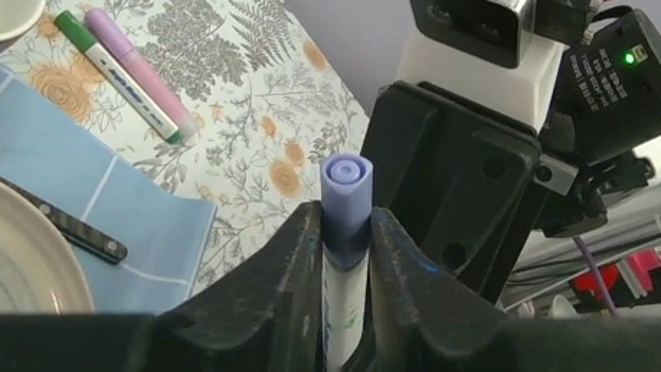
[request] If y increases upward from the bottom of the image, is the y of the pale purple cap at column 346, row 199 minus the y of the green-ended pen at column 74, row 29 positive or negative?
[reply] negative
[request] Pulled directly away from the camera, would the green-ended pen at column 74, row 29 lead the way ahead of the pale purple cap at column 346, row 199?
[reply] yes
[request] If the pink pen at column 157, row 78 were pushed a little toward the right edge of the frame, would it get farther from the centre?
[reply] no
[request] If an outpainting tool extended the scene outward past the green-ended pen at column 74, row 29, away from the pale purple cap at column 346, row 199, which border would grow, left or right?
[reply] left
